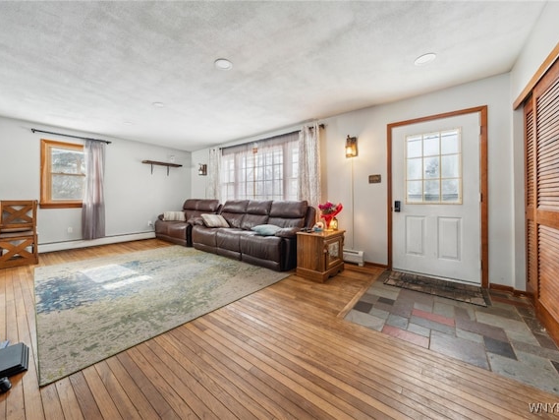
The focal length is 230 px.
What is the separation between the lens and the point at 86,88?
276cm

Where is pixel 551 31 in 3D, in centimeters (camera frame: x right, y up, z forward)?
(194, 127, 167)

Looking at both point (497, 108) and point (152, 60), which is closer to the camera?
point (152, 60)

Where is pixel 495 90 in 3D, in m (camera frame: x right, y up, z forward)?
(2.45, 1.37, 2.64)

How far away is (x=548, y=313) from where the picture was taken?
180 centimetres

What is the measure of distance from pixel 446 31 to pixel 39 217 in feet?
21.4

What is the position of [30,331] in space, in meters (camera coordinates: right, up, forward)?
(-1.99, -0.97, 1.74)

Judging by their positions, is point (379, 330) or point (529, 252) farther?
point (529, 252)

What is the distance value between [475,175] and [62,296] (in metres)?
4.86

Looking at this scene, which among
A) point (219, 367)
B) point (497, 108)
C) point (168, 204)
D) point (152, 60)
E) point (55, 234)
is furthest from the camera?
point (168, 204)

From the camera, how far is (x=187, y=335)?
67.8 inches

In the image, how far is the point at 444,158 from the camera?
2933 mm

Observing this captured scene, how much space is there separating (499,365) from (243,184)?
470cm

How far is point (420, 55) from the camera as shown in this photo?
2238mm

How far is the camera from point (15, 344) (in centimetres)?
152

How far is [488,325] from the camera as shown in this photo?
1919mm

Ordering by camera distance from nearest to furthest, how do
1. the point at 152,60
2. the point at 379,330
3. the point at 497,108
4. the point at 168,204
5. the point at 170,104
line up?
the point at 379,330 < the point at 152,60 < the point at 497,108 < the point at 170,104 < the point at 168,204

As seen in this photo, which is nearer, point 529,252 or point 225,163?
point 529,252

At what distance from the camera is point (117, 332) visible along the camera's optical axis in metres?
1.73

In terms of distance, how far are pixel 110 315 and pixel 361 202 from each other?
3.38 metres

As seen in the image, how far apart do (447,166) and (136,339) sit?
374cm

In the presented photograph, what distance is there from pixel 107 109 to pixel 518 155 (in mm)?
5395

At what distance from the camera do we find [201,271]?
317 centimetres
